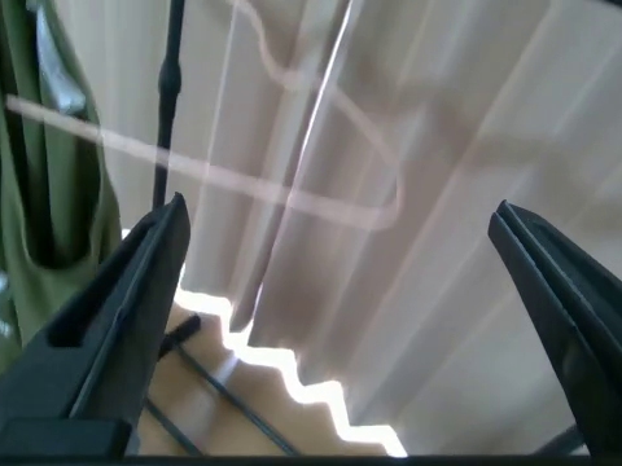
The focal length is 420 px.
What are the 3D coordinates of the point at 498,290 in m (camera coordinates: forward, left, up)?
(0.776, -0.343, -0.106)

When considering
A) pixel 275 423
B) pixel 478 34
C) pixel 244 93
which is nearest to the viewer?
pixel 478 34

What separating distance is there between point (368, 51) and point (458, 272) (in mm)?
427

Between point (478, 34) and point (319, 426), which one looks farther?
point (319, 426)

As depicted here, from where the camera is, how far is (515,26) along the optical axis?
549mm

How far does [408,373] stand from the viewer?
3.315 ft

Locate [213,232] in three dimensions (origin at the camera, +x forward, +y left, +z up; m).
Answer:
(1.054, 0.243, 0.002)

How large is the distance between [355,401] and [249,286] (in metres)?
0.436

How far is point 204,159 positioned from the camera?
0.965 metres

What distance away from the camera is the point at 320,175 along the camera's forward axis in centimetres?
81.2

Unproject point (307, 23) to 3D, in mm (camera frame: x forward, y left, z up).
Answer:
(686, 5, 340)

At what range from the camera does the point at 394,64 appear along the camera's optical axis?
25.68 inches

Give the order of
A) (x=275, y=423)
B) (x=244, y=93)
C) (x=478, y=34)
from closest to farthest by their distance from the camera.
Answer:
(x=478, y=34) < (x=244, y=93) < (x=275, y=423)

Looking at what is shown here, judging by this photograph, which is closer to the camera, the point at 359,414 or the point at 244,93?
the point at 244,93

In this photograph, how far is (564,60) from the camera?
21.61 inches

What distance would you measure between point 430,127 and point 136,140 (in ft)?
2.368

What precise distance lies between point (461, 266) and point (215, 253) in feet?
2.008

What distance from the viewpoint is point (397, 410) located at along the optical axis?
110.3 centimetres

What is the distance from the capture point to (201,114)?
2.997ft

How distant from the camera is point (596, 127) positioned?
57.1 cm

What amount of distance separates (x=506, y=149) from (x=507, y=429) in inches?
26.11

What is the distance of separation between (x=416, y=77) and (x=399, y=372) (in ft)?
2.263

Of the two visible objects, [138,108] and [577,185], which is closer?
[577,185]
